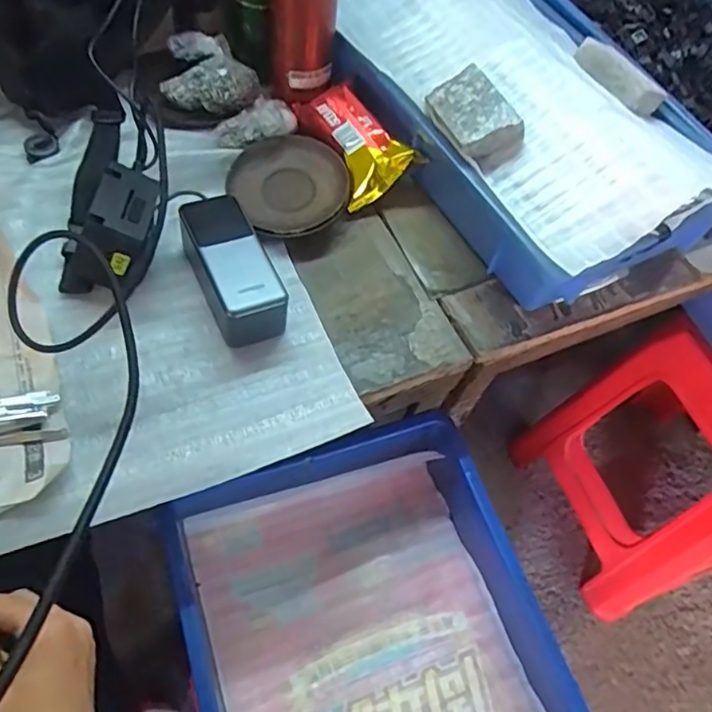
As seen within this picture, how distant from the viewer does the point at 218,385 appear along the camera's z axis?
489mm

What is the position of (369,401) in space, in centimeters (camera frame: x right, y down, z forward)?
(1.1, 3.9, 52.1)

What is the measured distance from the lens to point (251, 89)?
66.5 centimetres

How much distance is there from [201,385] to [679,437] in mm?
1105

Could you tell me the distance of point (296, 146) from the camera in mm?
623

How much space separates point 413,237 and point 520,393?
2.321 ft

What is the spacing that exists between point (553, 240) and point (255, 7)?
0.440m

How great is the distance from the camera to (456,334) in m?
0.556

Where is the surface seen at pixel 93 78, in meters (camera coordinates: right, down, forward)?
(-0.245, -0.260, 0.577)

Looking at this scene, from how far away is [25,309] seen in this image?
476mm

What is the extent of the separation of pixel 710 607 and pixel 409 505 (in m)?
0.784

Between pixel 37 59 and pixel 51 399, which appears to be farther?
pixel 37 59

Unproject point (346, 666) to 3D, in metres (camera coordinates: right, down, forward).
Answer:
(-0.009, 0.269, 0.535)

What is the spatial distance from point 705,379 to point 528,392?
45.0 centimetres

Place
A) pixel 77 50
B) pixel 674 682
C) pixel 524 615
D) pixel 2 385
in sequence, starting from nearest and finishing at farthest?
pixel 2 385 → pixel 77 50 → pixel 524 615 → pixel 674 682

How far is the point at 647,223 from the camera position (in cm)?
52.0

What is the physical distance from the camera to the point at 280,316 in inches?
20.19

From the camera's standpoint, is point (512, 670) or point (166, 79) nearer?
point (512, 670)

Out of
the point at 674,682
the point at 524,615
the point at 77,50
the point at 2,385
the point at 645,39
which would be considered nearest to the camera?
the point at 2,385

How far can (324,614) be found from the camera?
0.551 m

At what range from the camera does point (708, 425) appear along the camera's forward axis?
0.811 meters

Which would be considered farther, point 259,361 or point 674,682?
point 674,682

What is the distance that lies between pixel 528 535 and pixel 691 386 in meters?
0.415
